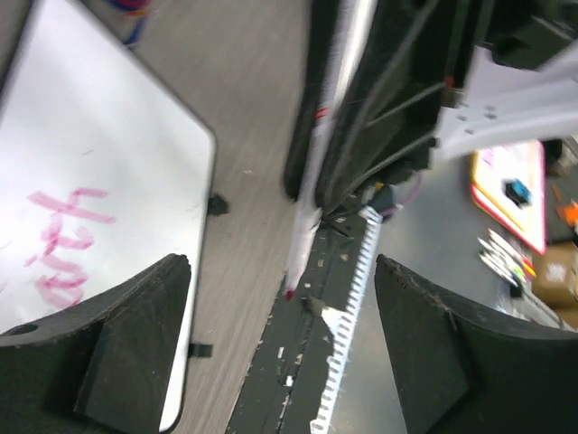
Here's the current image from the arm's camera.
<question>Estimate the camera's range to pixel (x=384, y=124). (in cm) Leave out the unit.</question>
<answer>15.3</answer>
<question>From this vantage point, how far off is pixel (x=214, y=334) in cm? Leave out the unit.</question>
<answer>37.3</answer>
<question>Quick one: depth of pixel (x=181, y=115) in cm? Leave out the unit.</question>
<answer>34.6</answer>
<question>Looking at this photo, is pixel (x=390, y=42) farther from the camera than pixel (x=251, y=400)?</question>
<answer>no</answer>
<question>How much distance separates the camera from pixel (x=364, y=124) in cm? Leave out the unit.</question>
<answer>13.6</answer>
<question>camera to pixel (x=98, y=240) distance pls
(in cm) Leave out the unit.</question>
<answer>25.2</answer>
